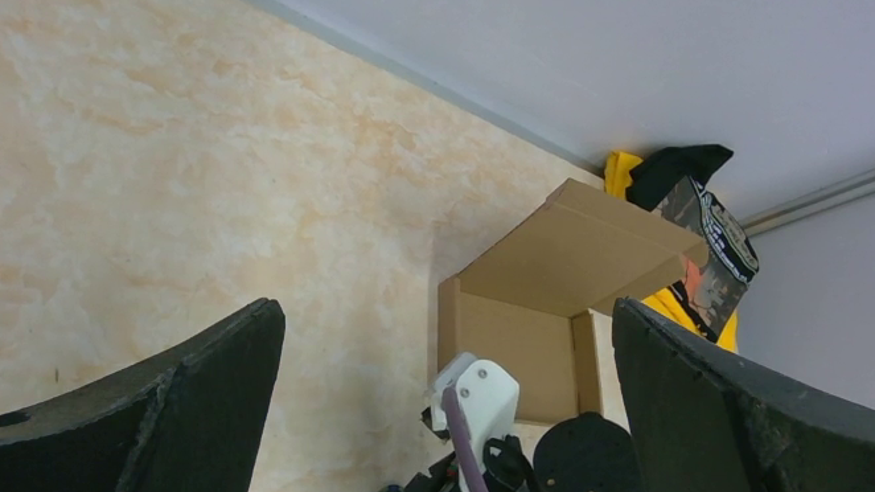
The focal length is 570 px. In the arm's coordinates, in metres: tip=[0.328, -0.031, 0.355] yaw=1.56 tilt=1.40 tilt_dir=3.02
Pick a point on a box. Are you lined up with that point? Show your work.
Box: pixel (594, 251)
Where the gripper would land if it went straight down: (173, 459)
Offset right in the picture ≈ 0.322 m
Offset up in the picture ≈ 0.206 m
Picture right, in the arm's axes = (cos(yaw), sin(yaw)) = (cos(1.56), sin(1.56)) = (0.011, 1.000)
Picture up, in the arm's axes = (-sin(yaw), cos(yaw)) = (-1.000, 0.011)
Move = offset right × picture right + offset up × picture up = 0.322 × (0.011, 1.000) + 0.206 × (-1.000, 0.011) = (-0.202, 0.324) m
New position = tip + move = (0.328, -0.031) + (-0.202, 0.324) = (0.126, 0.293) m
Distance to move = √((-0.202)² + 0.324²) = 0.382 m
Lined up (within 0.02 m)? 0.382 ≥ 0.02, so no
